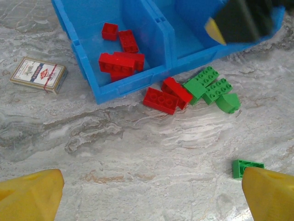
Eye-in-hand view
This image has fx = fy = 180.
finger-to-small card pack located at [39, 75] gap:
13.8 inches
